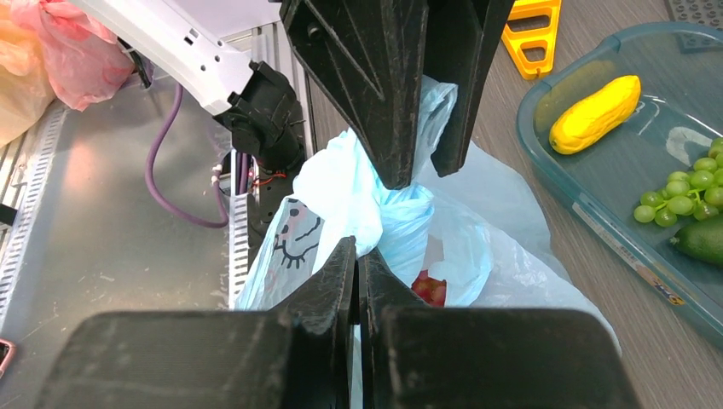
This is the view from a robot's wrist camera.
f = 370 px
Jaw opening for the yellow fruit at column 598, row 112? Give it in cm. 4.8
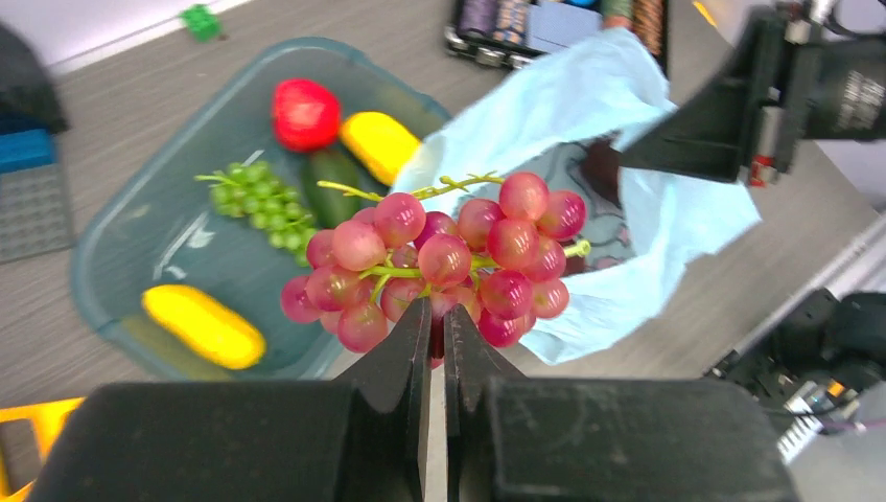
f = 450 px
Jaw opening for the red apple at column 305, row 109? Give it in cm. 7.0
